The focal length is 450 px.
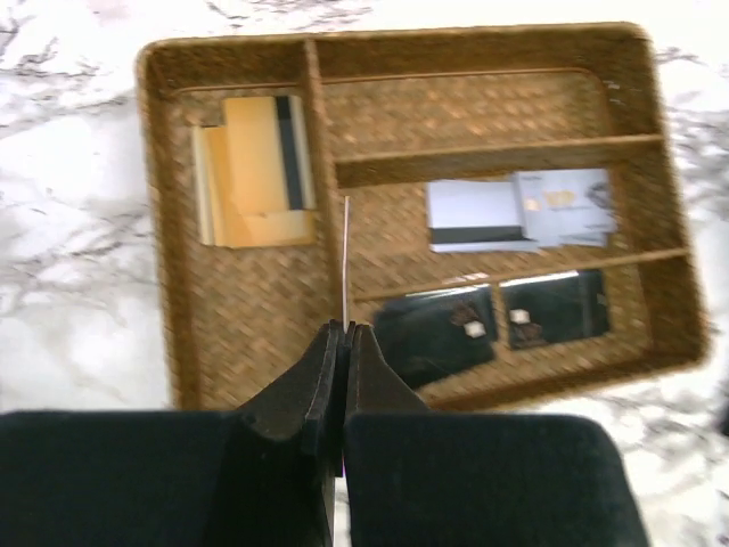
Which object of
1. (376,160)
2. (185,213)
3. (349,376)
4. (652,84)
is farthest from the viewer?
(652,84)

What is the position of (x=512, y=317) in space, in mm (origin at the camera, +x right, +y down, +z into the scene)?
(110, 29, 341)

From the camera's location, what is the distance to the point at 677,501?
360mm

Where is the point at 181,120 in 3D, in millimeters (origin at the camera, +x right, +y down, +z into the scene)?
(-129, -110, 307)

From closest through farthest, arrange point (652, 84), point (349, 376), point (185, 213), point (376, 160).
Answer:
point (349, 376), point (376, 160), point (185, 213), point (652, 84)

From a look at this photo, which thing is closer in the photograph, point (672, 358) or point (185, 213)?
point (185, 213)

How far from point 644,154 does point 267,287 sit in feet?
0.982

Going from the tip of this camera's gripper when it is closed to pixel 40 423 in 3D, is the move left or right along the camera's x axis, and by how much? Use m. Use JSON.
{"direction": "left", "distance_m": 0.018}

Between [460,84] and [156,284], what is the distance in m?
0.273

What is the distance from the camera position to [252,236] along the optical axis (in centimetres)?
30.7

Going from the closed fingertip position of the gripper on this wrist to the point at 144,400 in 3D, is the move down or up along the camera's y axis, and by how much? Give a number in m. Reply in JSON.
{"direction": "down", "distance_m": 0.061}

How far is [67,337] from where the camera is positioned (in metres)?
0.284

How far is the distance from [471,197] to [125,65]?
264mm

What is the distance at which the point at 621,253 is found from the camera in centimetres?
36.5

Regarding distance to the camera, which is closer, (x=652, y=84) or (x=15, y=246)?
(x=15, y=246)

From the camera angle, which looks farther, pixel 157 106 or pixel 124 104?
pixel 124 104

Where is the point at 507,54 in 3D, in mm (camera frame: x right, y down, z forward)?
(104, -169, 332)

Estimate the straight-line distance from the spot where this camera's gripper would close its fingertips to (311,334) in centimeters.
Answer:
16.8

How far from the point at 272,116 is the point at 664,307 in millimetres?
329

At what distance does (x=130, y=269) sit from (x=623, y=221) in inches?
14.90

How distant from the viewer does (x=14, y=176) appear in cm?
28.6

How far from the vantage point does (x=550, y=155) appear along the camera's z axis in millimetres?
320

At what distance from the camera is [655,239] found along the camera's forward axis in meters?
0.342

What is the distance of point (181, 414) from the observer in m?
0.034

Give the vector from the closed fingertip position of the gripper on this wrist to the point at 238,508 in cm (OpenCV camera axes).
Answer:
(-0.5, 0.1, -11.0)

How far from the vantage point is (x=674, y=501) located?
35.9cm

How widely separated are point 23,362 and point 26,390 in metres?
0.017
